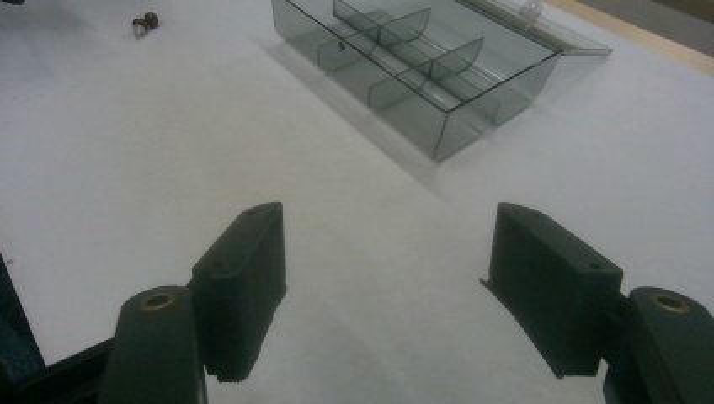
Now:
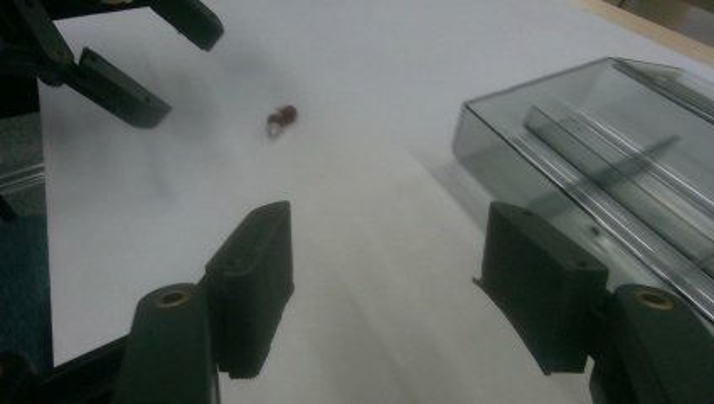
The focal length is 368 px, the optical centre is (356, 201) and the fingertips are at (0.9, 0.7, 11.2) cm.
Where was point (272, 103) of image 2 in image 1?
[135, 10]
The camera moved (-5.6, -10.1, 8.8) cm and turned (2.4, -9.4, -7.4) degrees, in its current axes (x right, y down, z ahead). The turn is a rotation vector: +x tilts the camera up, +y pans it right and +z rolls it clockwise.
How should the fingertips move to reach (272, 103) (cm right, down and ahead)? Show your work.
In image 1: (135, 10)
Lens distortion: small
Without the rotation = (135, 10) rotated by (-2.4, 9.4, 7.4) degrees = (236, 22)
Parallax in y = 22 - 103 = -81 px
Pixels from centre = 22 - 201 = -179 px
Depth = (focal length · move down - pixels from centre · move ahead) / parallax = (368 · (-10.1) - (-179) · 8.8) / (-81) = (-3716.8 - (-1575.2)) / (-81) = -2141.6 / (-81) = 26.4 cm
Right of the camera = (x - centre x) · depth / focal length = (272 - 356) · 26.4 / 368 = -6.0 cm
Down from the camera = (y - centre y) · depth / focal length = (103 - 201) · 26.4 / 368 = -7.0 cm
Offset = (right, down, depth) - fingertips = (-6.0, -7.0, 26.4) - (0.9, 0.7, 11.2) = (-6.9, -7.7, 15.2) cm
Would closing now pinch that exact spot? no
